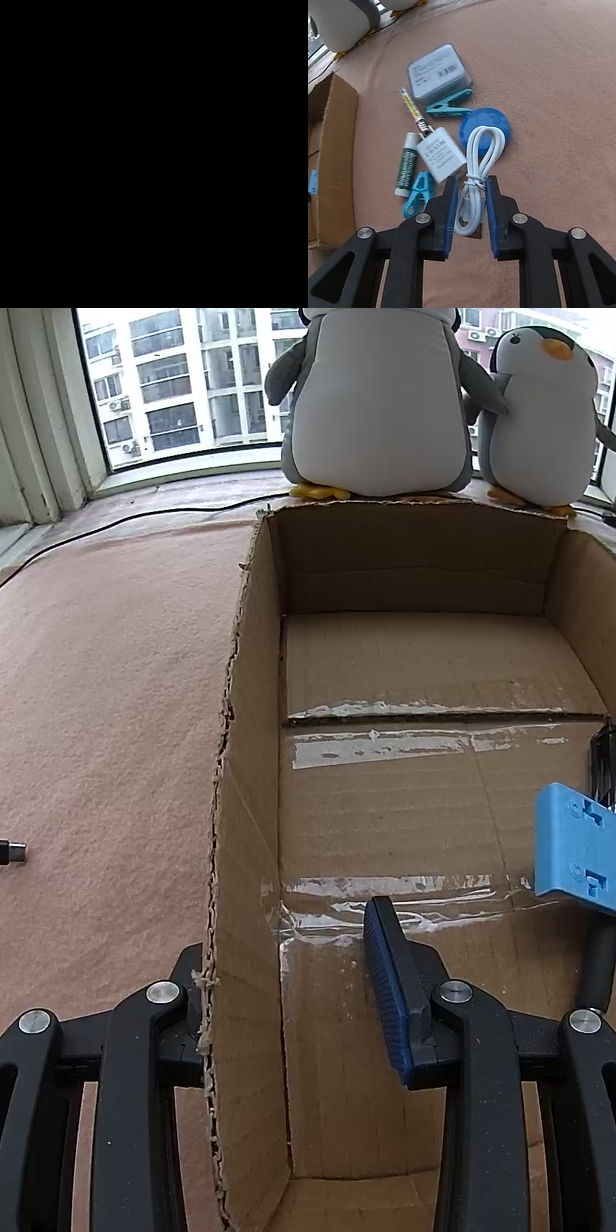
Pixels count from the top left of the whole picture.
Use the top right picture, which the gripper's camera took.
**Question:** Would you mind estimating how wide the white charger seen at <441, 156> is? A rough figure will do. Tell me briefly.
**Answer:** In reality, the white charger seen at <441, 156> is 4cm wide.

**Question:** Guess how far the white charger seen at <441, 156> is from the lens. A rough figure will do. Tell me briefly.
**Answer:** From the viewpoint of this photo, the white charger seen at <441, 156> is 17cm away.

